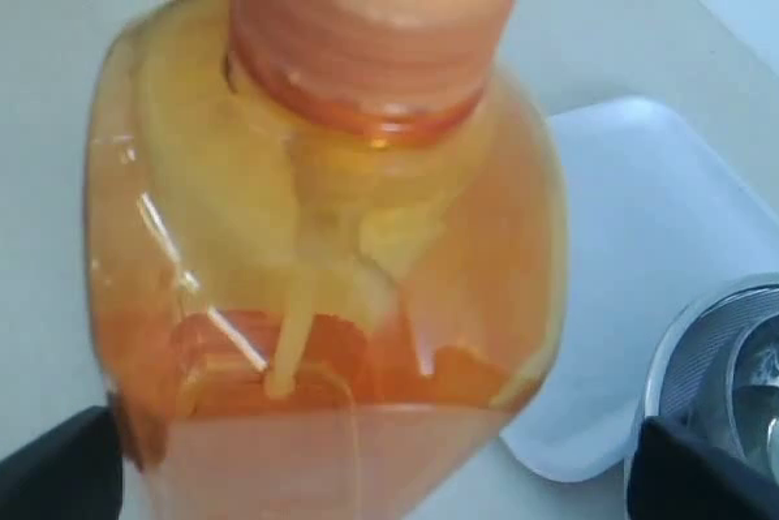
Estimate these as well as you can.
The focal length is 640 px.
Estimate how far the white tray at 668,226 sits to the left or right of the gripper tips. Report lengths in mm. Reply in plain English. The left-right offset of the white tray at 668,226 with respect to the end effector is 179 mm right.
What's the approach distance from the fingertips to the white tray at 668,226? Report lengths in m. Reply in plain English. Looking down the gripper's axis, the fingertips are behind the white tray at 668,226 by 0.294 m.
